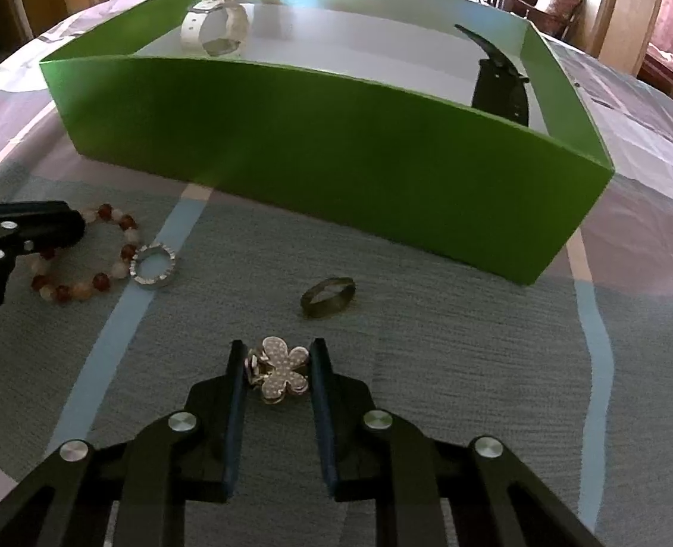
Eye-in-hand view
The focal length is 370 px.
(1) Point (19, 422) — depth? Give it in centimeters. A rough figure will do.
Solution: 10
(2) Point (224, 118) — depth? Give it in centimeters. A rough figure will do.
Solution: 13
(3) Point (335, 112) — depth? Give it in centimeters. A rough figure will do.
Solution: 12
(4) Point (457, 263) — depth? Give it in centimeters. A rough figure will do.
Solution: 16
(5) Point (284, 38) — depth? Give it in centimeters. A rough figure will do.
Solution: 28
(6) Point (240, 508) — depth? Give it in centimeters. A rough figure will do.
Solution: 10
